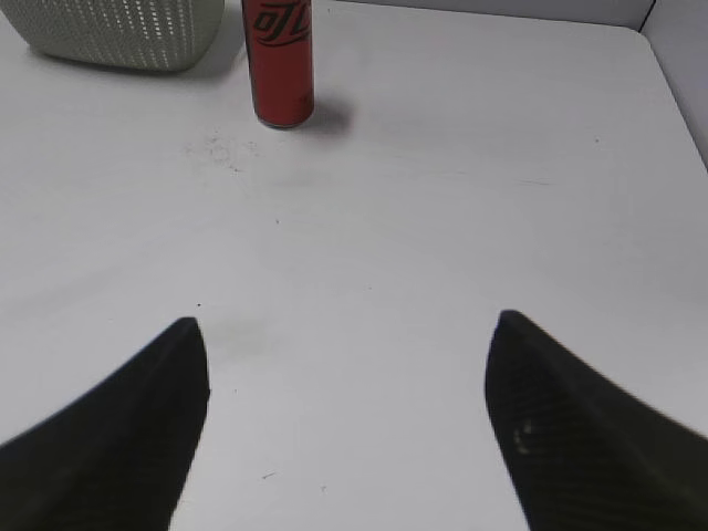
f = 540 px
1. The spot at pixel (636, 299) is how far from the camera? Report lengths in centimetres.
38.7 centimetres
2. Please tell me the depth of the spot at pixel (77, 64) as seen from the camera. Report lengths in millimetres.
539 millimetres
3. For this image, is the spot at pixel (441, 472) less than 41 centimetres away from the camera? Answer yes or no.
Yes
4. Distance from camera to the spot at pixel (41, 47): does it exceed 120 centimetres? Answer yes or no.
No
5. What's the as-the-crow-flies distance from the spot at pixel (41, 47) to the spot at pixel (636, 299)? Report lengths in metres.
0.563 metres
